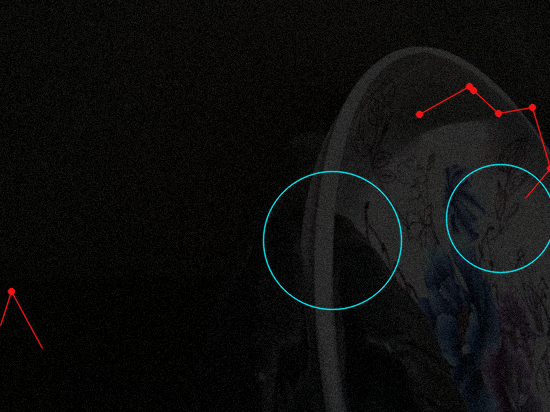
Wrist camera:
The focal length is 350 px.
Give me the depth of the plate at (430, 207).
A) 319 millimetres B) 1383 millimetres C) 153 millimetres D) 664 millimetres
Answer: C)
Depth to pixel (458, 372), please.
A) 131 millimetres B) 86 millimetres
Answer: A)
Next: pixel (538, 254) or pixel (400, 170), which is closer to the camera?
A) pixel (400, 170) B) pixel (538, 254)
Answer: A)
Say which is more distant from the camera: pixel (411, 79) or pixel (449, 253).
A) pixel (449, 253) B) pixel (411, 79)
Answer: A)
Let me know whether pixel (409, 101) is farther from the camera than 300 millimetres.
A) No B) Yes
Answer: A)
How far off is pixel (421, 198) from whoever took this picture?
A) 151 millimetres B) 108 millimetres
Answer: A)
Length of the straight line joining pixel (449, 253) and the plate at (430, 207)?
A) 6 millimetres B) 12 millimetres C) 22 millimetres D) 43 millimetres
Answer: C)
